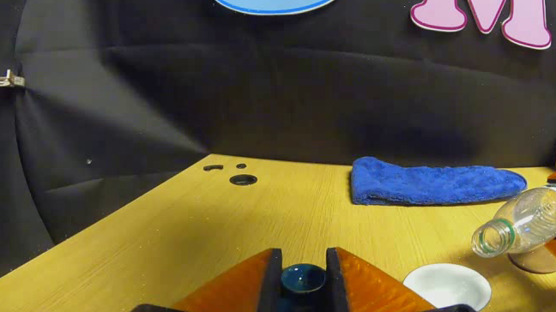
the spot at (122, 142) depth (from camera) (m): 0.620
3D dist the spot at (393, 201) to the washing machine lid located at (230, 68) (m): Washing machine lid not visible.
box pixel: Not in view.
